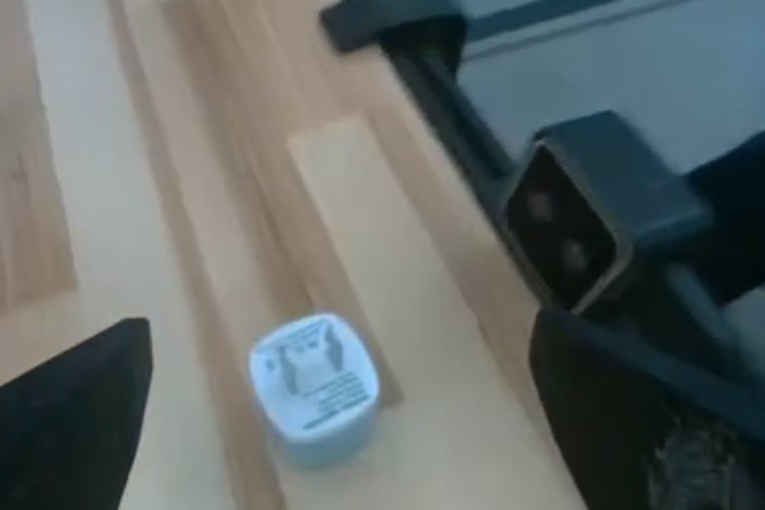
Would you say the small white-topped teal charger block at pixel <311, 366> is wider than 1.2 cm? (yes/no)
yes
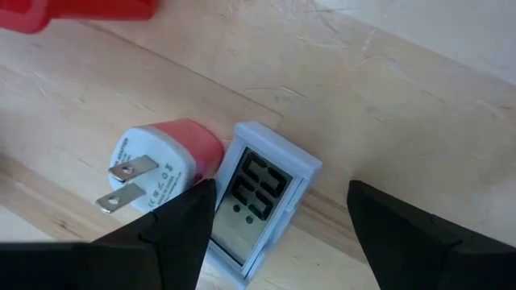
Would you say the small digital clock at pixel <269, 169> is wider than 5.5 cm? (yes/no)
no
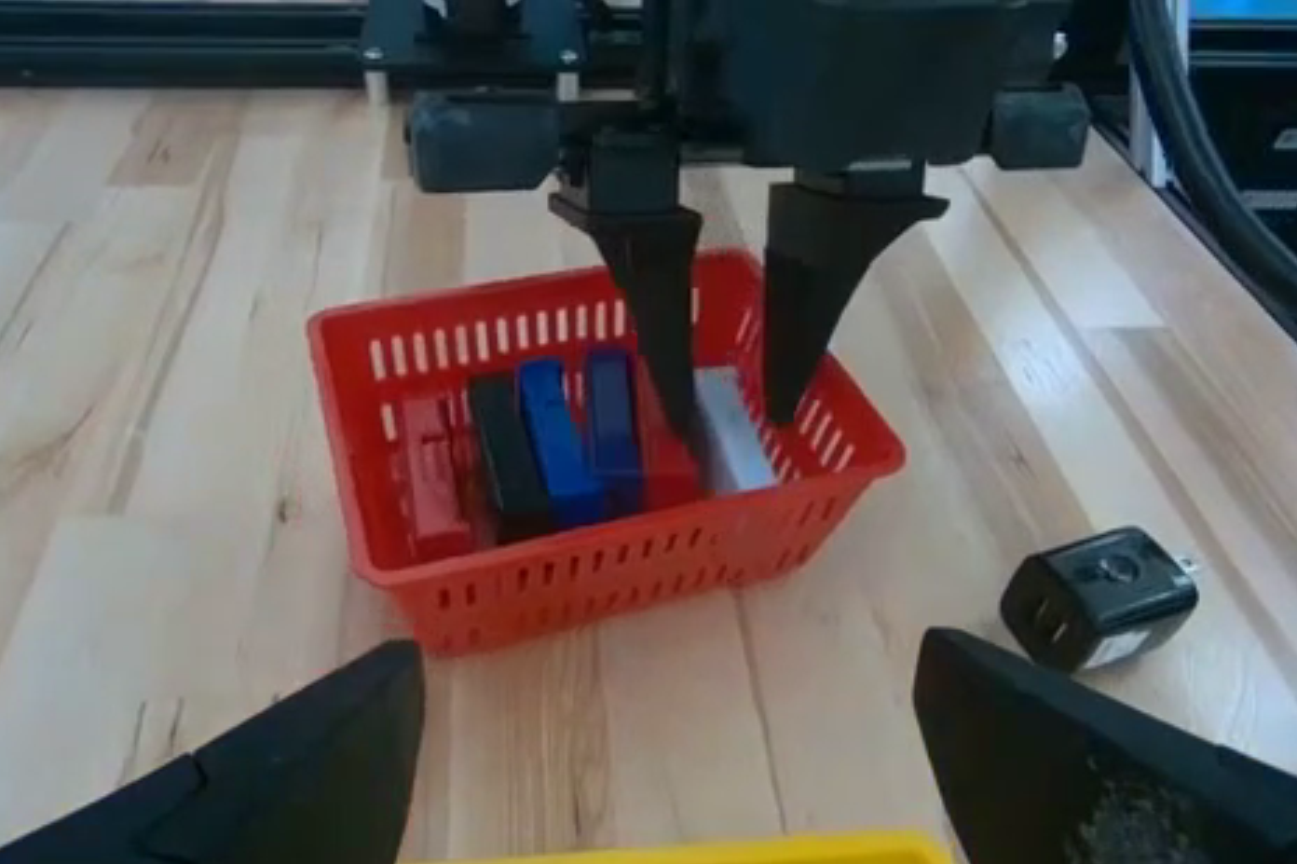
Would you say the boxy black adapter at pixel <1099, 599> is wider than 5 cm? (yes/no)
no
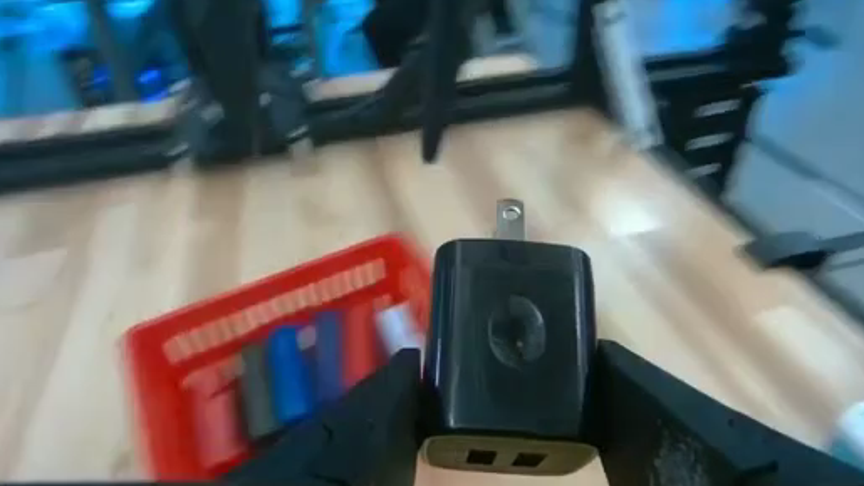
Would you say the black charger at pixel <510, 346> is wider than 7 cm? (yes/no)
no
